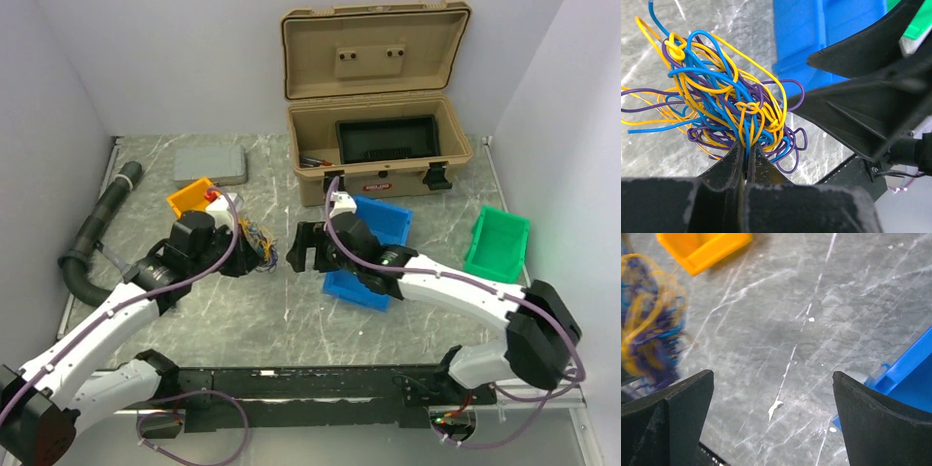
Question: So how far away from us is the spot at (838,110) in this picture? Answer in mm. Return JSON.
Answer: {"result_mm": 160}

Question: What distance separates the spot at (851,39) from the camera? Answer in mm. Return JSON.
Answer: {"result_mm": 219}

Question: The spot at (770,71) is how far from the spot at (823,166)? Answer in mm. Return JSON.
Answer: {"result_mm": 210}

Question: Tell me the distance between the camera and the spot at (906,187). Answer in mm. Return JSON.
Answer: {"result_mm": 553}

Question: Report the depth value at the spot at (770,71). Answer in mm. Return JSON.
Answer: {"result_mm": 353}

